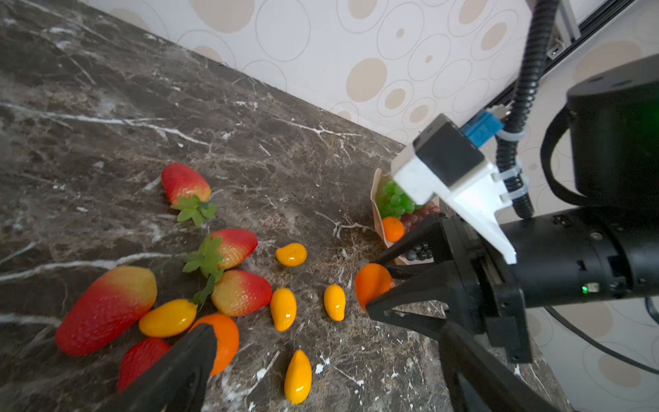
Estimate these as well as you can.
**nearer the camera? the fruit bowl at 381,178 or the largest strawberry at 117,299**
the largest strawberry

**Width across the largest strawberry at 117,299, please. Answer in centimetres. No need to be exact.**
4 cm

